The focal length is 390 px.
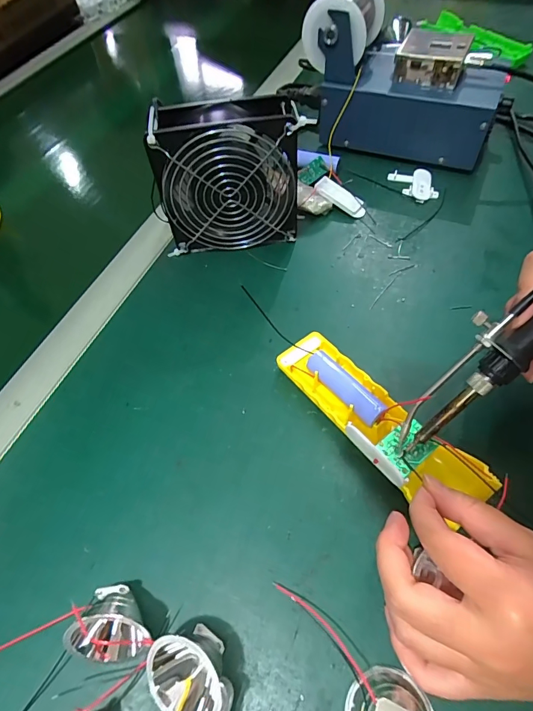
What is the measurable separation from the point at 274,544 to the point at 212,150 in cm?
29.6

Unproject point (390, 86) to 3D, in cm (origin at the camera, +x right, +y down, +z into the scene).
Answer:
(12.7, -27.5, 40.3)

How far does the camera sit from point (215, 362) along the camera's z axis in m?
0.331

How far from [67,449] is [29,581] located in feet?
0.283

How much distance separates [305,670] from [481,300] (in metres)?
0.303

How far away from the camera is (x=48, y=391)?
323 millimetres

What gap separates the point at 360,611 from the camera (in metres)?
0.229

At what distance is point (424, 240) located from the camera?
0.386m

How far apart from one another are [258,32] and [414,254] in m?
0.803

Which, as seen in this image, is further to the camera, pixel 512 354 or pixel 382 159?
pixel 382 159

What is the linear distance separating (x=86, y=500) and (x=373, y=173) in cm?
43.1

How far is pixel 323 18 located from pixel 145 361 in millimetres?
368

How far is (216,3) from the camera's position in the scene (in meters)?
0.867

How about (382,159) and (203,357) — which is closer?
(203,357)

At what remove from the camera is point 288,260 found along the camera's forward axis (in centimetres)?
38.5

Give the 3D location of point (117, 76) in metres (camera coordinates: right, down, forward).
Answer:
(-0.547, -1.021, 1.443)

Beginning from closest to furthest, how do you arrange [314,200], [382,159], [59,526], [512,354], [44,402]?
1. [512,354]
2. [59,526]
3. [44,402]
4. [314,200]
5. [382,159]

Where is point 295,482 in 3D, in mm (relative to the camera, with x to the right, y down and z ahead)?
(20, 88, 274)

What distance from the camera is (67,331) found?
35.8cm

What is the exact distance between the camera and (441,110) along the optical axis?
396mm

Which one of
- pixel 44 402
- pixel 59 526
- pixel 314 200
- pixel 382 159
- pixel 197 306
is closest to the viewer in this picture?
pixel 59 526

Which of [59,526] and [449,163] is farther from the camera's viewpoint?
[449,163]

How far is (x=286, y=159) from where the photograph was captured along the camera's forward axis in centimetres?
32.5
